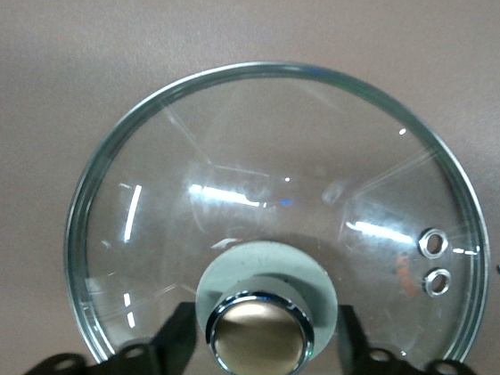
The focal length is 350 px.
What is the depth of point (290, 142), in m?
0.187
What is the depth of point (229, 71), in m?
0.180
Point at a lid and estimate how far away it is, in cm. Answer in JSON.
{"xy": [283, 183], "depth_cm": 19.2}
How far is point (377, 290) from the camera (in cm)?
20.4
